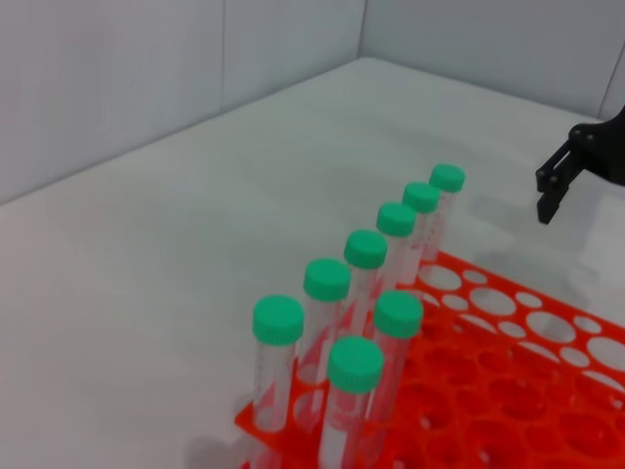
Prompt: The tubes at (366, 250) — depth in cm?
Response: Around 28.9 centimetres

